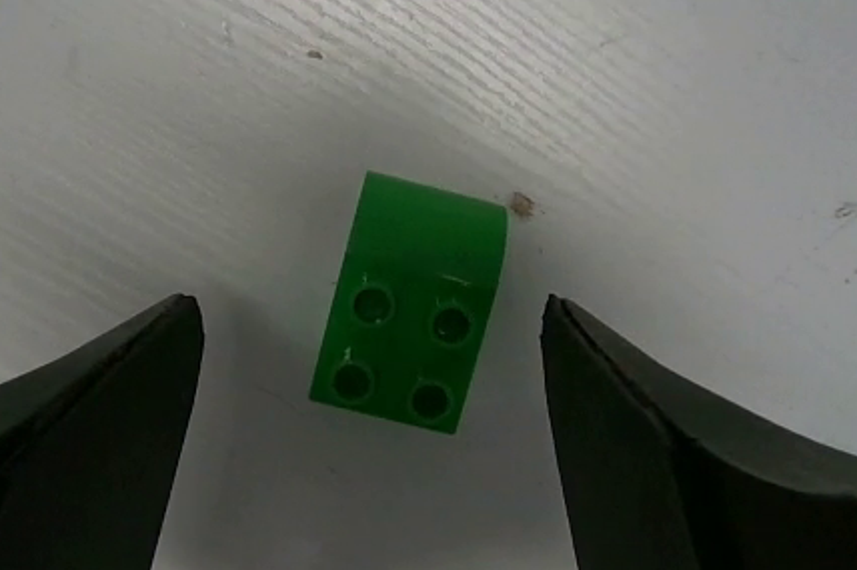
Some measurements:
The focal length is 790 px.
Forward gap along the gripper's pointing direction between gripper tips and the green lego?
0.6 centimeters
If I wanted my jaws lined up with the green lego, how far would I slide sideways?
right 0.8 centimeters
